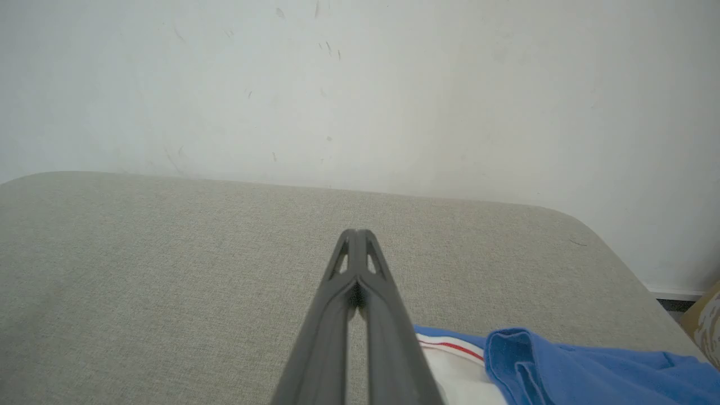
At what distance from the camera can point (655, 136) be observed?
0.488 m

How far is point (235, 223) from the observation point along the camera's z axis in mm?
358

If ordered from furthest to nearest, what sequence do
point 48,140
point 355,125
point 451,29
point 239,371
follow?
1. point 48,140
2. point 355,125
3. point 451,29
4. point 239,371

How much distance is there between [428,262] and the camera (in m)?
0.306

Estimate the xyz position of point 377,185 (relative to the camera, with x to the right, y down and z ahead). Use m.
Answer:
(0.042, -0.035, 0.617)

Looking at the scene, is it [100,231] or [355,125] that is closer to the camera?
[100,231]

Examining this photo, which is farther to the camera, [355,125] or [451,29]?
[355,125]

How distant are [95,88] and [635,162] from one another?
112.0 centimetres

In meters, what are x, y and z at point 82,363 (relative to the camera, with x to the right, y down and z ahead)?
(-0.216, 0.126, 0.206)

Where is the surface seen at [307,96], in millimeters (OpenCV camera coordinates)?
(-98, -203, 536)

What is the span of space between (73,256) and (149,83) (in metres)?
0.422

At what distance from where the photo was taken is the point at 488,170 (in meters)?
0.564

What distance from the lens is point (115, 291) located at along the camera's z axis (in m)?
0.261

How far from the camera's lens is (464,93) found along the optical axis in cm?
49.4

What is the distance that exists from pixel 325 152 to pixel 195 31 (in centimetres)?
32.3

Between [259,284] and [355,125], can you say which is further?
[355,125]

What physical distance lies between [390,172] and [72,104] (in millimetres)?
739

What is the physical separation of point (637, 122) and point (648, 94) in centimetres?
5.0

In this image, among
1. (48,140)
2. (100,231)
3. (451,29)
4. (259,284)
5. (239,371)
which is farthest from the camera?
(48,140)

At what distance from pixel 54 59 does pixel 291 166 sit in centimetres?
55.0

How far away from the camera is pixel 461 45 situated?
45.5 centimetres

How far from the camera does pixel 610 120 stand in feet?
1.589

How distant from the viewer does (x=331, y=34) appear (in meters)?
0.472
